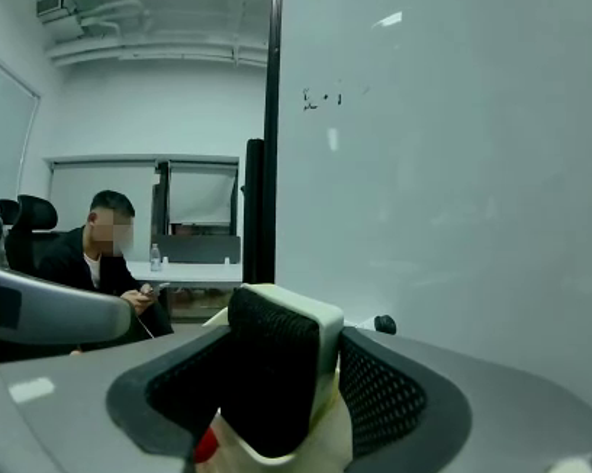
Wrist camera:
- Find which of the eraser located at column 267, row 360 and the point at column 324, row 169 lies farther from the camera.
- That would be the point at column 324, row 169.
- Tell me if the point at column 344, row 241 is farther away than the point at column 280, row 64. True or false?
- false
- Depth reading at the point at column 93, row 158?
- Roughly 1596 mm from the viewpoint.
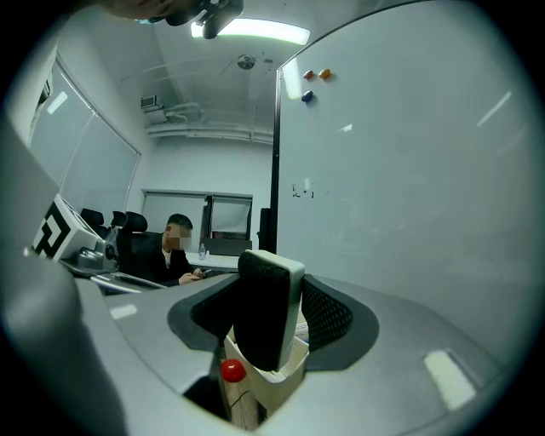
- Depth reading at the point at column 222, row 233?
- Roughly 2178 mm from the viewpoint.
